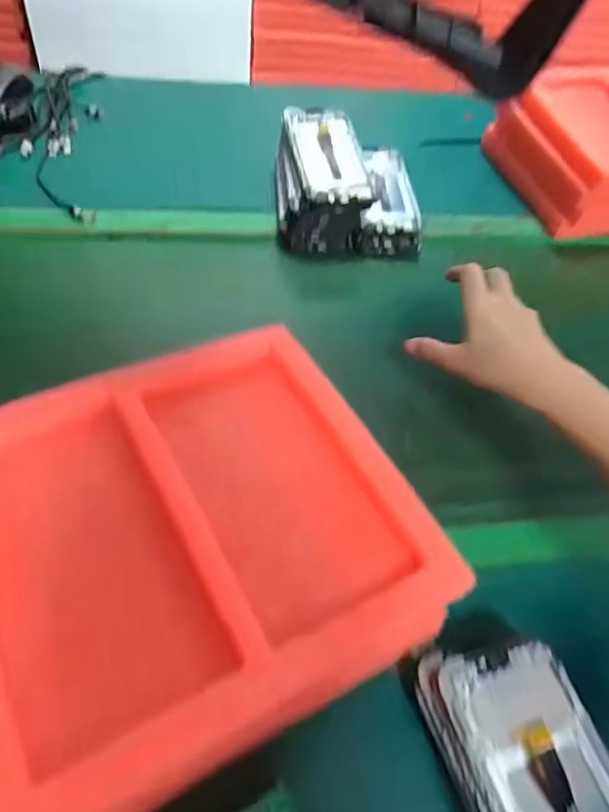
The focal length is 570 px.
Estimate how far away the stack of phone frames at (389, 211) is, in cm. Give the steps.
Edges: (392, 149), (387, 259)
Actual size ~ 12.9 cm
Size in pixels = sqrt((392 - 387)**2 + (259 - 149)**2) = 110 px
Distance from the camera = focal length * actual size / size in pixels = 570 * 12.9 / 110 = 66.8 cm
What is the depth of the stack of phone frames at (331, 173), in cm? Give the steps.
Edges: (323, 110), (323, 257)
Actual size ~ 16.3 cm
Size in pixels = 257 - 110 = 147 px
Distance from the camera = focal length * actual size / size in pixels = 570 * 16.3 / 147 = 63.2 cm
